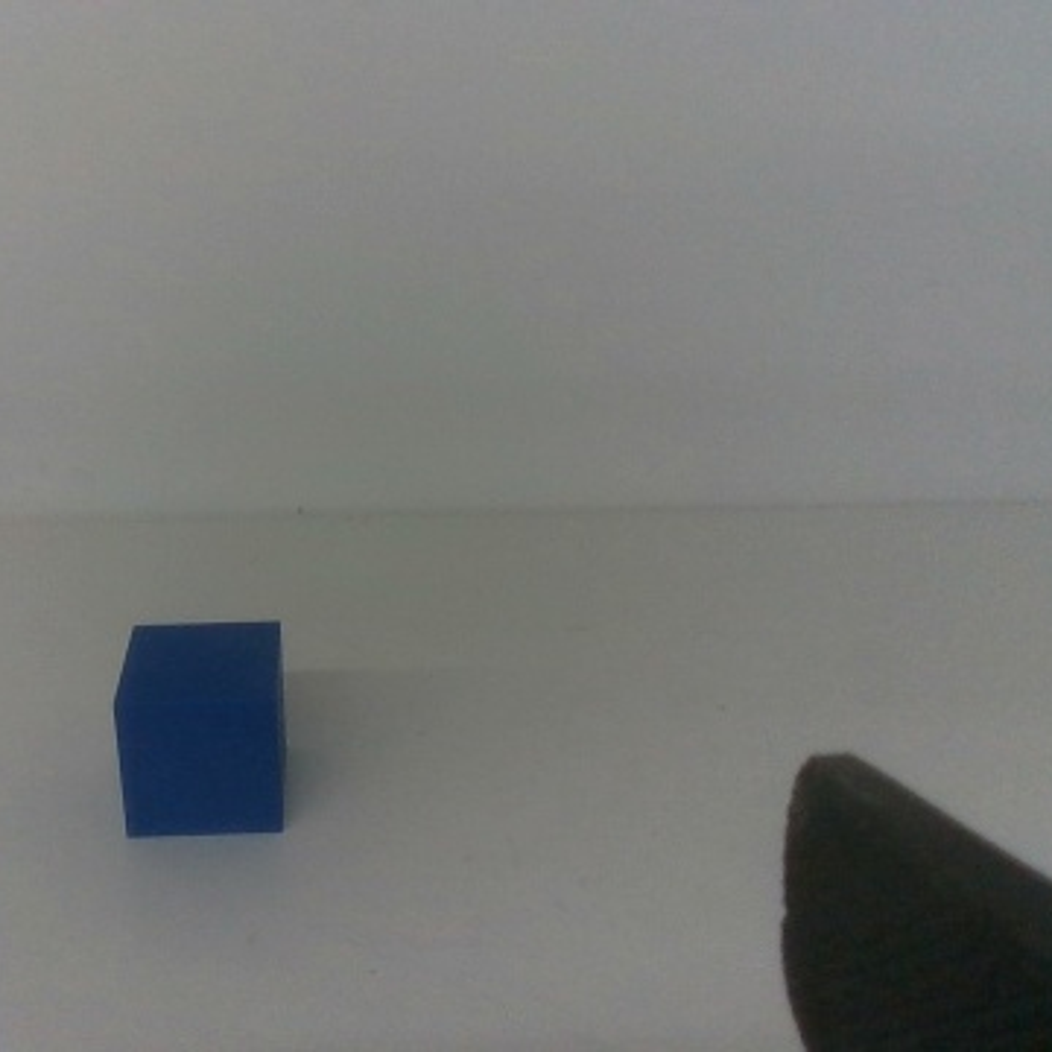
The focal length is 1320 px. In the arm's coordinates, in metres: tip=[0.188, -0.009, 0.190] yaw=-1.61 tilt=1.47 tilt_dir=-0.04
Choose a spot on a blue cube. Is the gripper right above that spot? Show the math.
Blue cube: pixel (200, 714)
Going straight down, the gripper lands: below the picture
Error right in the picture ≈ -0.045 m
Error up in the picture ≈ 0.243 m
Picture right, in the arm's axes = (cos(yaw), sin(yaw)) = (cos(-1.61), sin(-1.61)) = (-0.039, -0.999)
Picture up, in the arm's axes = (-sin(yaw), cos(yaw)) = (0.999, -0.039)
Move = error right * picture right + error up * picture up = -0.045 * (-0.039, -0.999) + 0.243 * (0.999, -0.039) = (0.245, 0.035) m
Target = tip + move = (0.188, -0.009) + (0.245, 0.035) = (0.433, 0.026) m
Distance to move = sqrt(0.245^2 + 0.035^2) = 0.247 m
Lined up (within 0.02 m)? 0.247 >= 0.02, so no
